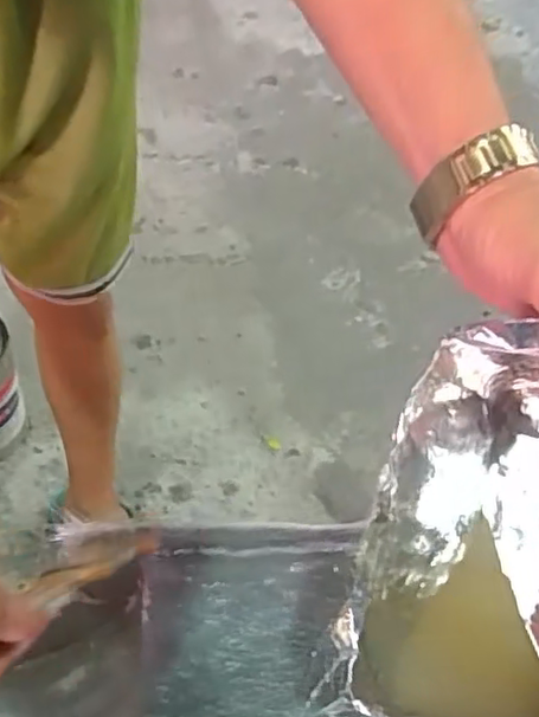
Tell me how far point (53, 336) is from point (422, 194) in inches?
23.69

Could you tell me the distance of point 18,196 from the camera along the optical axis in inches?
26.10

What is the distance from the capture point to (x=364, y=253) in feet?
5.120

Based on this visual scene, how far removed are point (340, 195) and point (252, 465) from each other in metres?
0.685

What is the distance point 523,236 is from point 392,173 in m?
1.434

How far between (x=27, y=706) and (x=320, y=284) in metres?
1.061

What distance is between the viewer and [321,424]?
1281 millimetres

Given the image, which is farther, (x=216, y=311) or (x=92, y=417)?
(x=216, y=311)

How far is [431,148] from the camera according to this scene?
34.0 cm

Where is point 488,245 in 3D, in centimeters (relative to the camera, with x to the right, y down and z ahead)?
(8.2, -3.9, 30.2)

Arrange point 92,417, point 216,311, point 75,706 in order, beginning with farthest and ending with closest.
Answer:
point 216,311 → point 92,417 → point 75,706

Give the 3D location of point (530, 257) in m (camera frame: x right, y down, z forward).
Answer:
(0.092, -0.032, 0.284)

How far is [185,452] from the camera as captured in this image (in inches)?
47.08

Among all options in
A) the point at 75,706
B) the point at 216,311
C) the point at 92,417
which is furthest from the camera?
the point at 216,311

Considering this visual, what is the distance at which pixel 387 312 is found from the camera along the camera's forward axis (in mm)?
1466

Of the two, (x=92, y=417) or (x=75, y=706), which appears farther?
(x=92, y=417)

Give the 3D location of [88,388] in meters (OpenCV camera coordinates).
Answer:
(-0.223, 0.043, 0.892)

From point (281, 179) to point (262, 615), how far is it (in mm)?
1372

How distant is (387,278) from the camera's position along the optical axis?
1.525 meters

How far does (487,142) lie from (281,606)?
0.825 ft

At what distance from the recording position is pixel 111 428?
0.937 m

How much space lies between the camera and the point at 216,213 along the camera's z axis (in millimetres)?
1579
